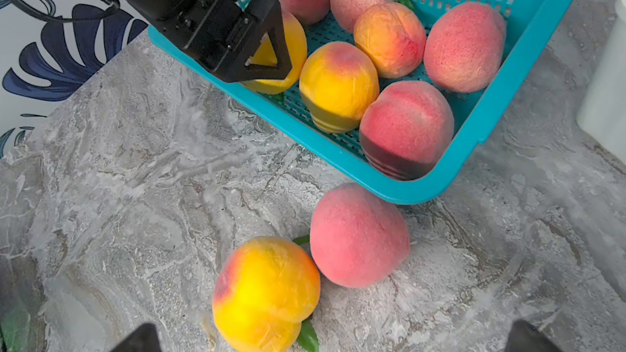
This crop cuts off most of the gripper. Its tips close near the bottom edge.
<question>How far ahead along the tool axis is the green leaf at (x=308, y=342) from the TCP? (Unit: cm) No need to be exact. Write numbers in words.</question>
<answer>twelve centimetres</answer>
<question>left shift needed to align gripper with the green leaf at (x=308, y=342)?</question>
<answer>yes</answer>
